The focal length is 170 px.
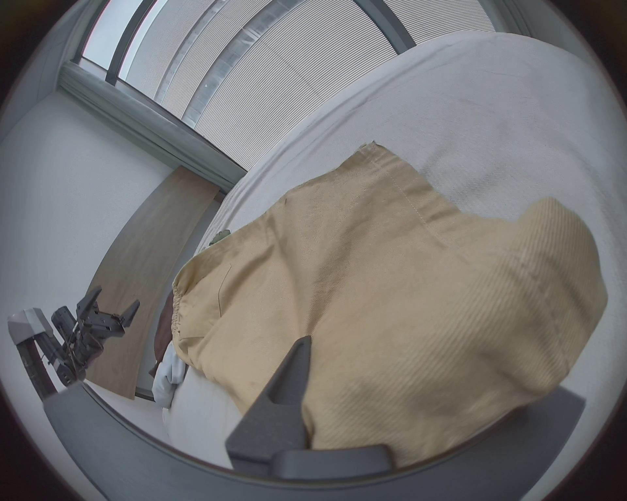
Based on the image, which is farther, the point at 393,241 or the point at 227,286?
the point at 227,286

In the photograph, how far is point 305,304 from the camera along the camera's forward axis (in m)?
0.121

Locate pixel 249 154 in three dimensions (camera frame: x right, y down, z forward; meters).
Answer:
(-0.466, -0.706, 1.091)

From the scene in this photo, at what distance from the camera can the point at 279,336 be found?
0.431 feet

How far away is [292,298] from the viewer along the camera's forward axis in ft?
0.478

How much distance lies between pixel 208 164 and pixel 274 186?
1.059 metres

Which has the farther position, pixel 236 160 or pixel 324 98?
pixel 236 160

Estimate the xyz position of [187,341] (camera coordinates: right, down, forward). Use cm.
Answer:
(-21.2, 15.3, 22.6)

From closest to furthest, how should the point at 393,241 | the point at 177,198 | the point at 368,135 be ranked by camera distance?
the point at 393,241
the point at 368,135
the point at 177,198

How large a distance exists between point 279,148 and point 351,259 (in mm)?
792

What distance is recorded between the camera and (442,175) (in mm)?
102

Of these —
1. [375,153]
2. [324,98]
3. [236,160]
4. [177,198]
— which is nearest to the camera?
[375,153]

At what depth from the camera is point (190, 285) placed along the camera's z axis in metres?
0.320

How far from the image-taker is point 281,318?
0.143 metres

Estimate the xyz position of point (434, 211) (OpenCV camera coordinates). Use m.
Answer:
(0.082, -0.027, 0.098)

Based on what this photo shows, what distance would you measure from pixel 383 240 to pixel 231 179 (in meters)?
1.374

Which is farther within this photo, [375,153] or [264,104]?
[264,104]

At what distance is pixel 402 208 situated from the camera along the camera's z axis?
0.380ft

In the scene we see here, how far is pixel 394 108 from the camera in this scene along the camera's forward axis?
7.74 inches

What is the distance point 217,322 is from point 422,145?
325 millimetres

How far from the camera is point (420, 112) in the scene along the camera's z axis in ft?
0.500

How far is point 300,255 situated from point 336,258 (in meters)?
0.038

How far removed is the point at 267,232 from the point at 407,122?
24.1 centimetres
